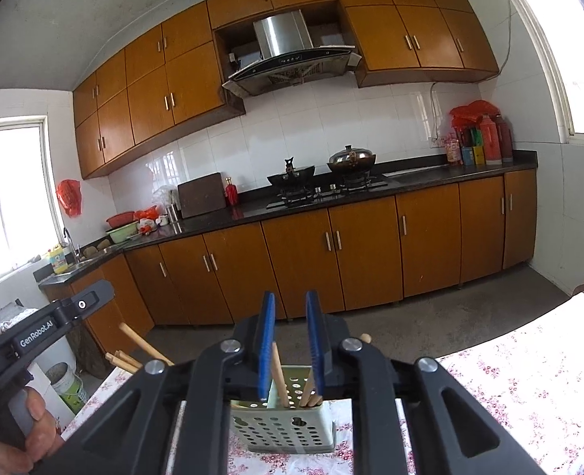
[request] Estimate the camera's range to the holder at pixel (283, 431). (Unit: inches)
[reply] 8.8 inches
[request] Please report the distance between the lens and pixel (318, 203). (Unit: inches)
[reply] 50.3 inches
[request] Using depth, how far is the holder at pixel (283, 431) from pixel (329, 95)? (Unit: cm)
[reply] 187.0 centimetres
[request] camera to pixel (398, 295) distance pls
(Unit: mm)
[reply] 1390 millimetres
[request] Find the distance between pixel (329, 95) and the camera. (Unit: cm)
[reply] 158.5 centimetres
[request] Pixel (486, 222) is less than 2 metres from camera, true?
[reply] yep
